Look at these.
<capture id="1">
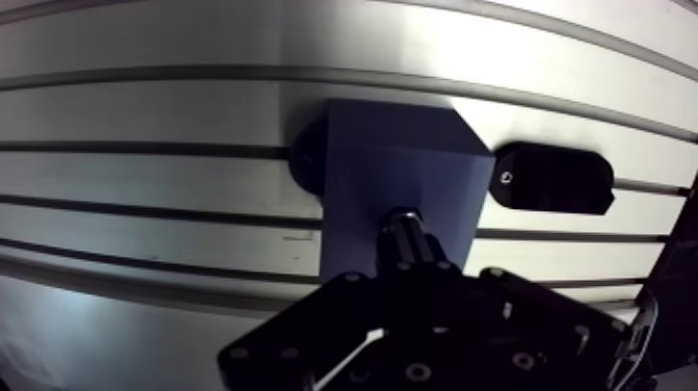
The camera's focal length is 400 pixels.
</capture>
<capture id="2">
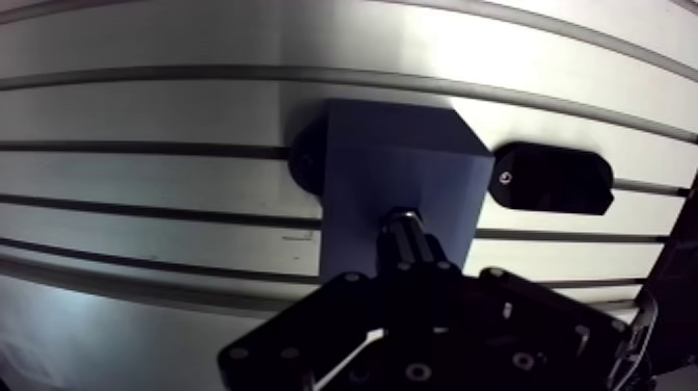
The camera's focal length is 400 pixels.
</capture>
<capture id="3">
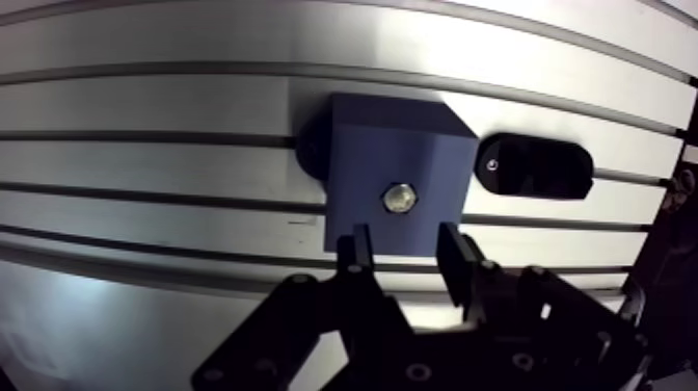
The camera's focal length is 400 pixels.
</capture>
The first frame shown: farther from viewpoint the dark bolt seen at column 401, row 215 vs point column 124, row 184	point column 124, row 184
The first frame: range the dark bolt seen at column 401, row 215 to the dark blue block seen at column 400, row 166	1 in
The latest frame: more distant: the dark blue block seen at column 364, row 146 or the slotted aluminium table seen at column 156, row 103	the slotted aluminium table
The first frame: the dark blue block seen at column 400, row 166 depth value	7 in
